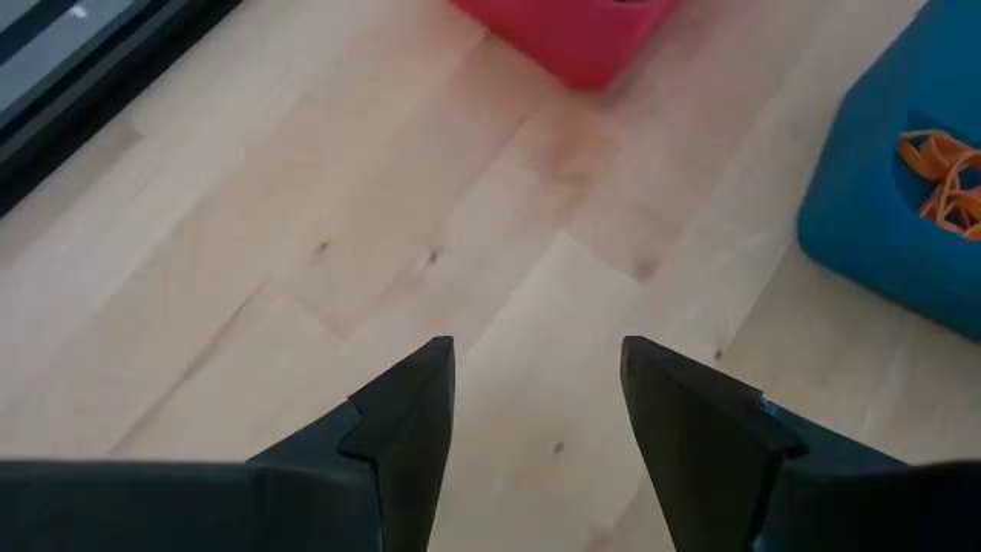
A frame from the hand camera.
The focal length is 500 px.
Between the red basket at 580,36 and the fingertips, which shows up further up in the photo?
In the photo, the red basket at 580,36 appears further up.
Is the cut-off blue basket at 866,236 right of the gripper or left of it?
From what I can see, right.
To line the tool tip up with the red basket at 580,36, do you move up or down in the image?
Up in the wrist-cam view.
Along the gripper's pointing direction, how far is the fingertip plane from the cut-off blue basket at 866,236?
3.9 in.
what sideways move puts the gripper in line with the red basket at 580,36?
My estimate is 1.1 in right.
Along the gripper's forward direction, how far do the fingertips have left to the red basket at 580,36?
Close to 5.7 in.
